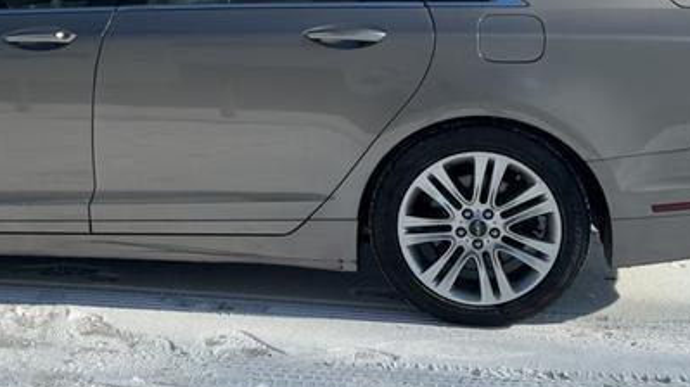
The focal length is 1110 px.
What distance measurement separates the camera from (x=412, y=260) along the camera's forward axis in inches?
163

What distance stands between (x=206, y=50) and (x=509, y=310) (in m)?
1.46

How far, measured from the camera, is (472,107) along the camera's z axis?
3.97 meters

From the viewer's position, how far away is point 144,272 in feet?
15.6

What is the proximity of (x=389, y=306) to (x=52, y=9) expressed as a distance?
176 centimetres

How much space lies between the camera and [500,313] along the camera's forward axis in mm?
4194

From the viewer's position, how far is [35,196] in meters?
4.17

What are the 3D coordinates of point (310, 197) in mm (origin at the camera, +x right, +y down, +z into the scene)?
(-130, 15, 4117)

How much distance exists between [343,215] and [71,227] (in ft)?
3.42

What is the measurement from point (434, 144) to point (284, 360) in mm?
938

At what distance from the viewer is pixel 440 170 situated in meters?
4.05

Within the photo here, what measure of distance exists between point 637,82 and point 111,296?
2.17 metres

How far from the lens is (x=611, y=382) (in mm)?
3820

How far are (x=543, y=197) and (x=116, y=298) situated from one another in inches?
67.4

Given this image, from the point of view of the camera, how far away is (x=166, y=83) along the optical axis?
403cm

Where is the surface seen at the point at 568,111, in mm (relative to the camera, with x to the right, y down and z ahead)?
(775, -291, 3985)

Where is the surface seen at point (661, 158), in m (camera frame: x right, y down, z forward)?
(1.10, -0.13, 4.04)

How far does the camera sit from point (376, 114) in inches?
158
